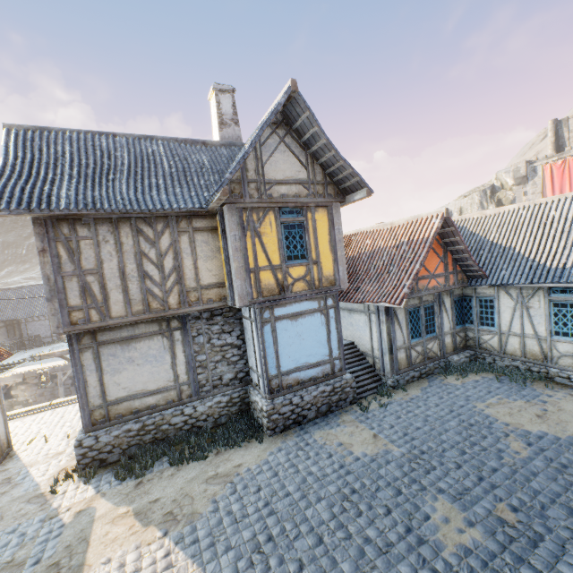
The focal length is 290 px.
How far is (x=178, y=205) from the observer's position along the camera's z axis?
8094 millimetres

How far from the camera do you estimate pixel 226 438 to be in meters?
8.77

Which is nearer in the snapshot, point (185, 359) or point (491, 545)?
point (491, 545)

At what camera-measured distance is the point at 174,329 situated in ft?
29.7

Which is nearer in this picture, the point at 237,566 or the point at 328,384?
the point at 237,566

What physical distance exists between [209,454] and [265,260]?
5795 millimetres

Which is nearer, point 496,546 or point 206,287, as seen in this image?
point 496,546

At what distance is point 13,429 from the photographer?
11.1 meters

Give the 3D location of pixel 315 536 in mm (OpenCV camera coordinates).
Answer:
(540, 4644, 5316)

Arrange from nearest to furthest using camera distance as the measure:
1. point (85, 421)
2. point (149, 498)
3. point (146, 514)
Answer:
point (146, 514)
point (149, 498)
point (85, 421)

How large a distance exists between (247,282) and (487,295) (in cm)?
983

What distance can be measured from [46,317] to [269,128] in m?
32.0

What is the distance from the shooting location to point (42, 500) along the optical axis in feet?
23.3

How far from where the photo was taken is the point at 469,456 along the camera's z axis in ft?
22.6

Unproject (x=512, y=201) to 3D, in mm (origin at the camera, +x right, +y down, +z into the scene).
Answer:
(31932, -11951, 40469)

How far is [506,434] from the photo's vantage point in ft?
24.6

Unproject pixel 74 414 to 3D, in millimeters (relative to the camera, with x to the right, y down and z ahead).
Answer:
(-8655, 5252, 11711)

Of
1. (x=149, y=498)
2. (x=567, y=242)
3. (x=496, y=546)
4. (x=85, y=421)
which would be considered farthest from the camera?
(x=567, y=242)

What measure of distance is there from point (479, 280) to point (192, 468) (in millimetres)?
12067

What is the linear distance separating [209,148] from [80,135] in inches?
158

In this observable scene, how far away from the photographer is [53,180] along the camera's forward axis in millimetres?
7527

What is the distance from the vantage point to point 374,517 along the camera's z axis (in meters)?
5.58

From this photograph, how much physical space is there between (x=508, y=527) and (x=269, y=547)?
4.25 meters
